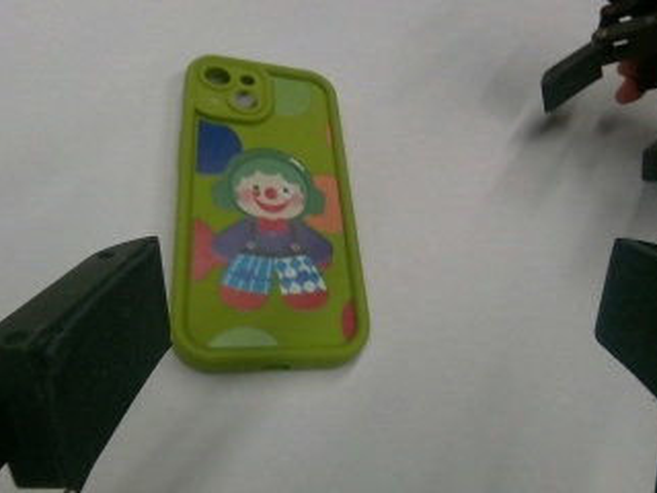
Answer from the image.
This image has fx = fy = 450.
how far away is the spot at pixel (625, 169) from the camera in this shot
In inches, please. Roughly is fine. ~12in
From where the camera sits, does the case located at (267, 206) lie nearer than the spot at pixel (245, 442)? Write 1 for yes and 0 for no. 0
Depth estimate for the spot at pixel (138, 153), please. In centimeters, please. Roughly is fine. ~20cm
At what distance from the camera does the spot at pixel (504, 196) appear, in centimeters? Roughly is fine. ~25cm
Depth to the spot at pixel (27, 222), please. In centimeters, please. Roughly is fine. ~17cm
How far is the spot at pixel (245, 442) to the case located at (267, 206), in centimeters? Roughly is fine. ~9cm
